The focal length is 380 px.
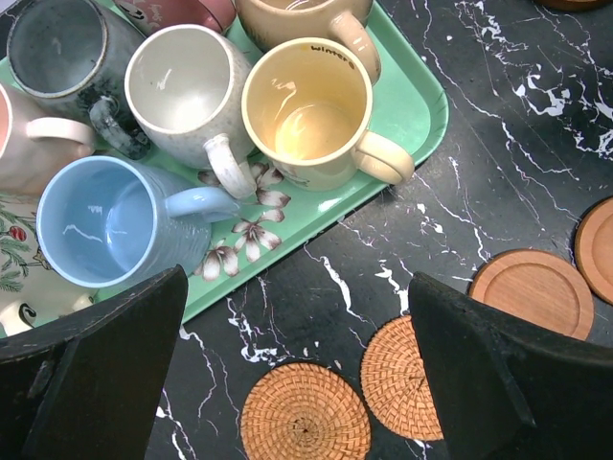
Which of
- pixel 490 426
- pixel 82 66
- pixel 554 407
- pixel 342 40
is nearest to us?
pixel 554 407

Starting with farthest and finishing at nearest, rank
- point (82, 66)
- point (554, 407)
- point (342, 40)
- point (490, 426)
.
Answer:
1. point (82, 66)
2. point (342, 40)
3. point (490, 426)
4. point (554, 407)

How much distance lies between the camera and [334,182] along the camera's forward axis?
0.293 metres

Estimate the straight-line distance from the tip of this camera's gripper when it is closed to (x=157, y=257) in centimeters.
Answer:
14.3

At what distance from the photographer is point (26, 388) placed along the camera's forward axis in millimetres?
65

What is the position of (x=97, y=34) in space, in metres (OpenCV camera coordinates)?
(-0.151, -0.148, 0.278)

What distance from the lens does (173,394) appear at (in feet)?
1.086

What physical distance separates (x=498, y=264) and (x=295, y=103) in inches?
8.01

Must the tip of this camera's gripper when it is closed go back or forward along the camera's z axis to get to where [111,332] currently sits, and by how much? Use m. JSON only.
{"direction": "back", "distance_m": 0.056}

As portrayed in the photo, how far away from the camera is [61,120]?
0.271 m

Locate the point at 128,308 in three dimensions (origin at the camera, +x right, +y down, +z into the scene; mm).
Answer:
(-47, 21, 102)

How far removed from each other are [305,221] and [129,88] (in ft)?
0.536

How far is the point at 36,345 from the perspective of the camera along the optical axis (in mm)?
75

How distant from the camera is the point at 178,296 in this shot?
143 mm

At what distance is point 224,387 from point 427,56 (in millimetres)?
334

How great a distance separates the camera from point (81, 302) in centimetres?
31.5

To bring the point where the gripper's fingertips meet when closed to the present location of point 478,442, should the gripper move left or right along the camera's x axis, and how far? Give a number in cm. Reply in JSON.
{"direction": "right", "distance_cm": 4.5}

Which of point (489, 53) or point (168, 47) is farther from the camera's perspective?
point (489, 53)

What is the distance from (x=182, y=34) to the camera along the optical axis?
25.6 centimetres

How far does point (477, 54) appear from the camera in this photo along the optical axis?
1.021 feet

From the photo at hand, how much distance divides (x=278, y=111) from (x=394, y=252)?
14.6 centimetres

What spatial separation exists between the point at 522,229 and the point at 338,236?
0.147m

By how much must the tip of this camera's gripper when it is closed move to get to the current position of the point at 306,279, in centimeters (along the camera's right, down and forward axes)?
(0.7, 2.1, 17.1)

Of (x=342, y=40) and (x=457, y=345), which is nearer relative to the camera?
(x=457, y=345)

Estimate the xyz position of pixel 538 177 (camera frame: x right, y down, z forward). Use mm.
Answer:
(192, -44, 298)

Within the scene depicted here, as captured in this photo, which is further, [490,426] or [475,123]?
[475,123]

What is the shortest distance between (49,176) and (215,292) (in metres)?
0.168
